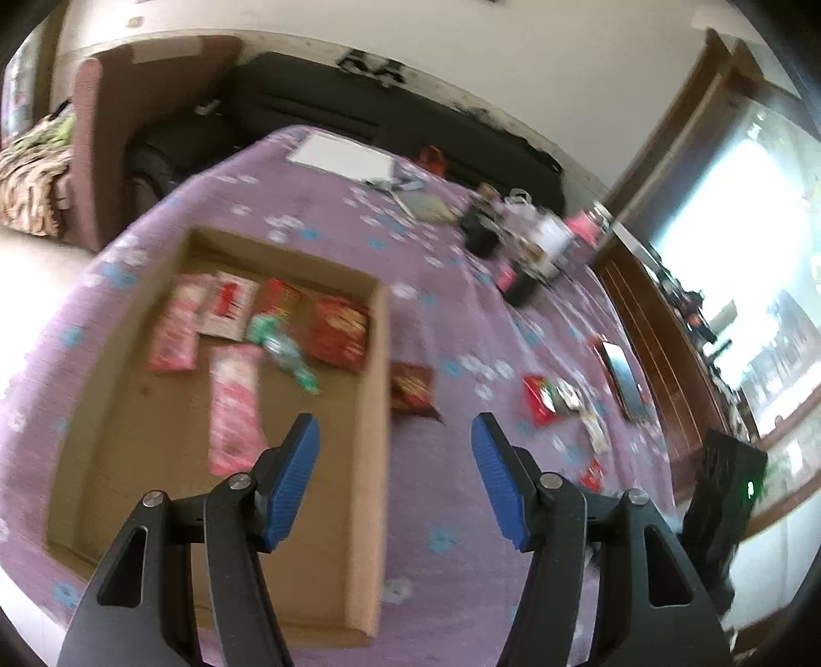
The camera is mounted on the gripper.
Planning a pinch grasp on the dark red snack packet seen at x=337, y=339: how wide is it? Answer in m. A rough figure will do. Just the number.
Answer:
0.05
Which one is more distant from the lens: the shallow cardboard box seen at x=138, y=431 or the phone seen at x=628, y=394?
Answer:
phone
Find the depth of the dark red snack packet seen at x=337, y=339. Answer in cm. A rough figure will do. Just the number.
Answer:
26
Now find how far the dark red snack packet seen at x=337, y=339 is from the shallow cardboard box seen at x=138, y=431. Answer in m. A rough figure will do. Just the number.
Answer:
0.18
